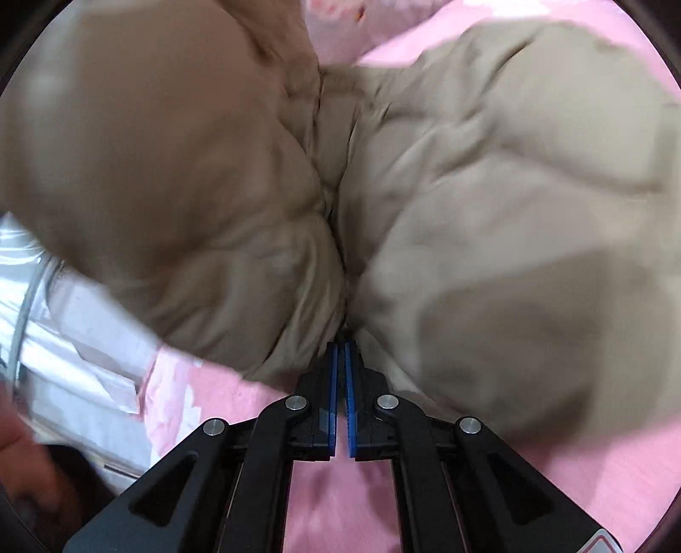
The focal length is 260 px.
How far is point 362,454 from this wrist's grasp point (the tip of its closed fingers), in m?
0.067

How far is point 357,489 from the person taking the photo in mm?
106

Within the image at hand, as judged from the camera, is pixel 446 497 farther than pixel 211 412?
No

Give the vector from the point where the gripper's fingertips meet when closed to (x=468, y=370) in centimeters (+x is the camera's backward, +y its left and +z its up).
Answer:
(3.6, -4.9, 0.2)

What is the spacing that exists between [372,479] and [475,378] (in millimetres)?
73

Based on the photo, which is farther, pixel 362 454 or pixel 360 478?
pixel 360 478

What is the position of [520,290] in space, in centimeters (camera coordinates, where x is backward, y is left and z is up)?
(-8.2, -6.6, -0.2)

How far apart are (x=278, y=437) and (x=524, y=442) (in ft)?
0.299

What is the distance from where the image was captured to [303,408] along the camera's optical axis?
7.4cm

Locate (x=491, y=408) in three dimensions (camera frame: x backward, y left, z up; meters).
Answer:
(-0.085, -0.060, -0.050)

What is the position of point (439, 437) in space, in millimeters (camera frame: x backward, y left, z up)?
(-66, -29, -46)

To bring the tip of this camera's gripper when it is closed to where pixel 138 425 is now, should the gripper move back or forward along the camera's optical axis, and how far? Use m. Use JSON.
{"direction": "forward", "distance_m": 0.271}

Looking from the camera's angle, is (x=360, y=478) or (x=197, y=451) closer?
(x=197, y=451)

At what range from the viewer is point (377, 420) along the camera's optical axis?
7.2 cm

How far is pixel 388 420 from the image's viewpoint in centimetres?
7.1

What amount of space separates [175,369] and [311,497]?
43.4 centimetres

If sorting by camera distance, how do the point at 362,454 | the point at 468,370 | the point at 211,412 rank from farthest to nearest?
the point at 211,412, the point at 468,370, the point at 362,454

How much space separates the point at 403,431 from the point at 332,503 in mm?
98

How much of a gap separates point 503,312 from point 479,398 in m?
0.036

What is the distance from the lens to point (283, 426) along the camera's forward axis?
0.066 m

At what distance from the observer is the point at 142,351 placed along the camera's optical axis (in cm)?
49.1

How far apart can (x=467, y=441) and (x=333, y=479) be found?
0.319 ft

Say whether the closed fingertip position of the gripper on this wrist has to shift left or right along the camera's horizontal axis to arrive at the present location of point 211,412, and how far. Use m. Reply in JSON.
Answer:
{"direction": "left", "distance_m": 0.150}

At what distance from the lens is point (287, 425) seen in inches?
2.66

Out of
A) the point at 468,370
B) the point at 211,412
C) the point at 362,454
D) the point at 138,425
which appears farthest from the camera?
the point at 138,425

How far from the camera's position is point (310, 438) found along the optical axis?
66mm

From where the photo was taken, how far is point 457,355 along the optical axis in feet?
0.314
